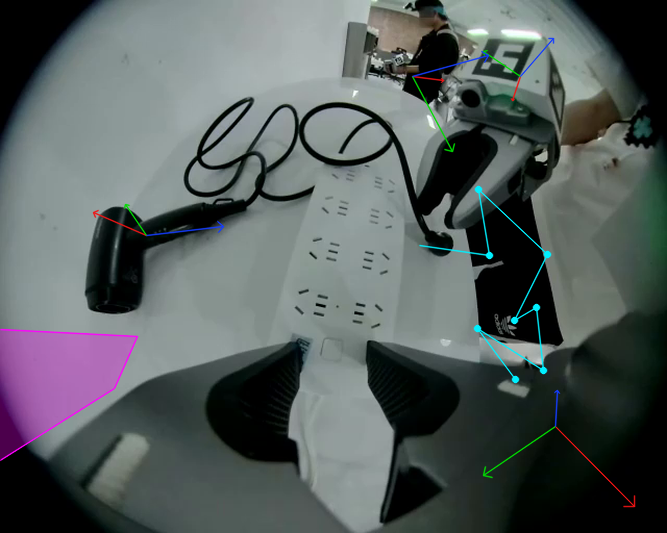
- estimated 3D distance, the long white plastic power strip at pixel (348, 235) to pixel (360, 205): 1.1 in
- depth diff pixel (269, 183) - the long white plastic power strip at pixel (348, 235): 1.9 in
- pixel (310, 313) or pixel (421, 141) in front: pixel (310, 313)
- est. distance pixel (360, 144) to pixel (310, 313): 9.7 in
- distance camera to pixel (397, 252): 4.8 in
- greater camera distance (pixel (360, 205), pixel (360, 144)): pixel (360, 144)
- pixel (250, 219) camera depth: 6.1 in
